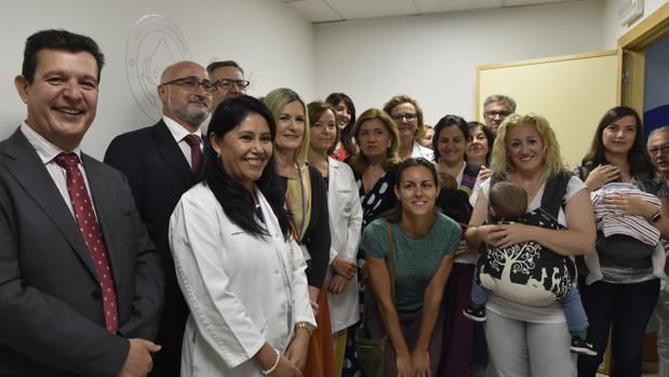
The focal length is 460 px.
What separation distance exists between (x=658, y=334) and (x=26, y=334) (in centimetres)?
315

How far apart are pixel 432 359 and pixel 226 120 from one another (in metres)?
1.54

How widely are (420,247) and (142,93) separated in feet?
5.63

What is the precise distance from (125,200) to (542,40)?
4.16 m

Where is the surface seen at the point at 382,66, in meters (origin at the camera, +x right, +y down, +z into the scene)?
(0.50, -1.29, 4.82)

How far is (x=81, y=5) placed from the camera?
6.96 ft

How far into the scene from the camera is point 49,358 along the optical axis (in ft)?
3.71

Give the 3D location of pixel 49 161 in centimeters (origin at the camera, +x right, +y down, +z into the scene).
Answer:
(-81, -8, 130)

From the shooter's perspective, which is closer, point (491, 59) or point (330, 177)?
point (330, 177)

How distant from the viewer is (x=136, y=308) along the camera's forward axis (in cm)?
140

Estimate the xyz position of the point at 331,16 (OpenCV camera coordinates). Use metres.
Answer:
(-0.03, -1.77, 4.72)

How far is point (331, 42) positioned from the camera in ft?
16.3

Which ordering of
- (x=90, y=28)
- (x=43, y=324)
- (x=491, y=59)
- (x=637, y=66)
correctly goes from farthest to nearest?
1. (x=491, y=59)
2. (x=637, y=66)
3. (x=90, y=28)
4. (x=43, y=324)

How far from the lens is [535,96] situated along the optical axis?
13.6 ft

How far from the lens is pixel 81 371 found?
117 centimetres

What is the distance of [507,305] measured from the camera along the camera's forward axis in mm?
1964

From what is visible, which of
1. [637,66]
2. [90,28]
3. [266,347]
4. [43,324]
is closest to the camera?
[43,324]

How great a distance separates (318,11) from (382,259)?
317cm

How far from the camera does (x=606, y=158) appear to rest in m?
2.41

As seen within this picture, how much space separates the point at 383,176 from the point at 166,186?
124 centimetres

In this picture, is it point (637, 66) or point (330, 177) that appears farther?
point (637, 66)

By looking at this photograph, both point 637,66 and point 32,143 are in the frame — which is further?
point 637,66

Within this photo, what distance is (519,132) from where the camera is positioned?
211cm
